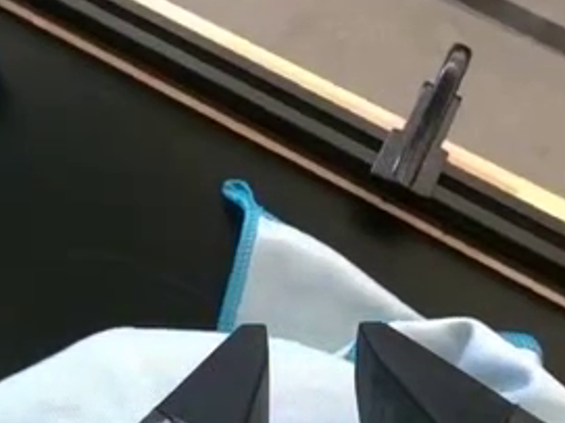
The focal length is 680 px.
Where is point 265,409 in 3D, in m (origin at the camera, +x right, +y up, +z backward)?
(-0.002, -0.024, -0.082)

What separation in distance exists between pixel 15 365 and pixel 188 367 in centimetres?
7.4

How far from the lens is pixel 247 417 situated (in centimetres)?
7.2

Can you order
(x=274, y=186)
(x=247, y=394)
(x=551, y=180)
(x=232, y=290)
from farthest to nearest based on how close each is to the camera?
(x=551, y=180) → (x=274, y=186) → (x=232, y=290) → (x=247, y=394)

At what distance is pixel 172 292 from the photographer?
0.875ft

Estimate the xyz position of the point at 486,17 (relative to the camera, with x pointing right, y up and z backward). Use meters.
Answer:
(0.449, 0.425, -1.527)

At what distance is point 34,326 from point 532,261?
19.9cm

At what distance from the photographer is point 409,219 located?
291mm

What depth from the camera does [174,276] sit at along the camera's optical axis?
0.270m

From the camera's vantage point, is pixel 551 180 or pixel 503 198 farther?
pixel 551 180

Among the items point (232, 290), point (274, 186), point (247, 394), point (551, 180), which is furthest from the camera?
point (551, 180)

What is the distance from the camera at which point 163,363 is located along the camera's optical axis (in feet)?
0.722

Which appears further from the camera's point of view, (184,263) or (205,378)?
(184,263)

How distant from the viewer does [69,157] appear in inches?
11.53

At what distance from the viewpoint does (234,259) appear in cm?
25.7

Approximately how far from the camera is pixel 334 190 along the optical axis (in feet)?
0.976

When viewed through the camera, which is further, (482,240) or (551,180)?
(551,180)

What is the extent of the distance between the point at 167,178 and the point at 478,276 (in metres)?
0.137

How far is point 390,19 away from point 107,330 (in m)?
1.371

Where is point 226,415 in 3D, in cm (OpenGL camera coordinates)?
(-0.6, -2.2, -7.2)

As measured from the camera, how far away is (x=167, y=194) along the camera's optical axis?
28.8 cm

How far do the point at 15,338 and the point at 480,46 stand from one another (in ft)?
4.575

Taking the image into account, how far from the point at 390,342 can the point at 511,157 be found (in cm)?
132.1
